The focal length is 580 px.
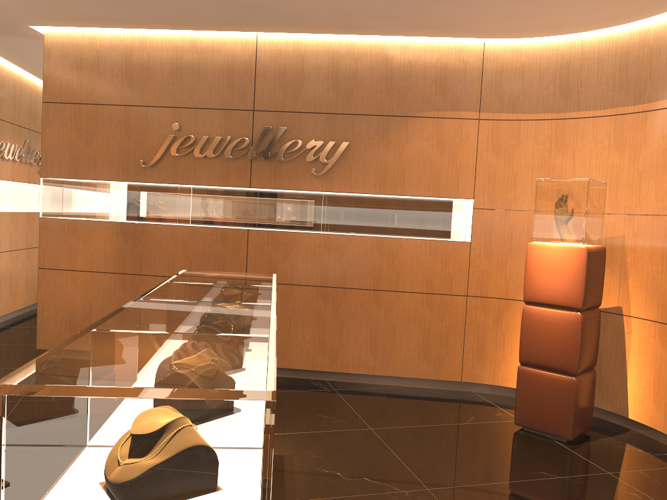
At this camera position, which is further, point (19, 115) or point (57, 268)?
point (19, 115)

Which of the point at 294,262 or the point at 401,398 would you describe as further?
the point at 294,262

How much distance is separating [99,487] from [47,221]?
17.1 ft

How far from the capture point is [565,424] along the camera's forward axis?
4338 millimetres

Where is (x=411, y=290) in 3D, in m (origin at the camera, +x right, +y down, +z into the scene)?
(0.75, 0.38, 5.53)

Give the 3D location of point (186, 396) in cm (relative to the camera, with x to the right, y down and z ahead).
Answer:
(-32, 32, 126)

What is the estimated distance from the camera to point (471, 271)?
5478 mm

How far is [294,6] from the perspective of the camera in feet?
15.5

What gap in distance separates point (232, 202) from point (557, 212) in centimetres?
297

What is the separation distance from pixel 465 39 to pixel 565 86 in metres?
1.00

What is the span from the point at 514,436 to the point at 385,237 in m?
2.10

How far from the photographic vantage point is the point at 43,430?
1237mm

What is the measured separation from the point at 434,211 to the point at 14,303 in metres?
5.89

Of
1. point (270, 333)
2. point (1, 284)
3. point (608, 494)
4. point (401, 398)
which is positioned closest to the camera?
point (270, 333)

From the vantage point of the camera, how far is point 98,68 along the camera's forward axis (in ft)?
18.7

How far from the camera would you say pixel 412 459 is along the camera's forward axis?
3.92m

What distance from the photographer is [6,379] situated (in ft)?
4.11

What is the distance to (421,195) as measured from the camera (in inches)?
216

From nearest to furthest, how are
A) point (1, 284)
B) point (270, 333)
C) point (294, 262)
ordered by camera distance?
1. point (270, 333)
2. point (294, 262)
3. point (1, 284)

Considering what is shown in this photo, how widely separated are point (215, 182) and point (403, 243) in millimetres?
1923

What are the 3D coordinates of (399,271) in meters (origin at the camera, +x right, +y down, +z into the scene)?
(0.63, 0.21, 5.54)

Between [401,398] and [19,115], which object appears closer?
[401,398]

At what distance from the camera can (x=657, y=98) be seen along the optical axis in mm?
4563
